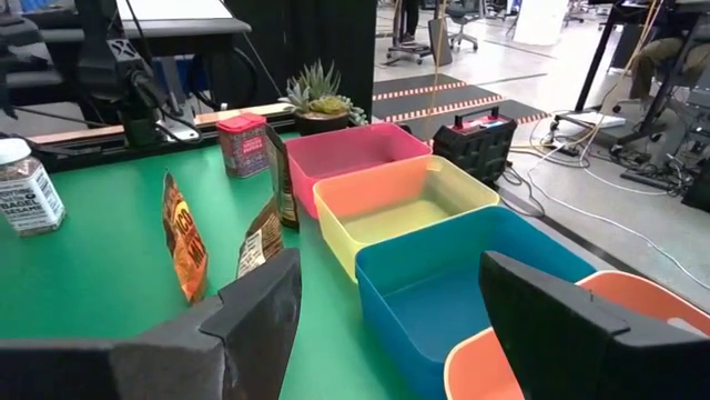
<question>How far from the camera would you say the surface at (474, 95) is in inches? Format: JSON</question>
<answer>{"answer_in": 138.3}</answer>
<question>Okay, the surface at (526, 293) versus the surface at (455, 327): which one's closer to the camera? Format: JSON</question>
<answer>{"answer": "surface at (526, 293)"}</answer>
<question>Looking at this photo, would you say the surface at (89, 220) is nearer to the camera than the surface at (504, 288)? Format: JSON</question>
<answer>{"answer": false}</answer>
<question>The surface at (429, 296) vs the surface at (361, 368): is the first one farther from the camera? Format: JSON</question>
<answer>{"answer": true}</answer>
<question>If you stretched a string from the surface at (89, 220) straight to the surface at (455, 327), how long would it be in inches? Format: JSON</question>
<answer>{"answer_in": 18.0}</answer>
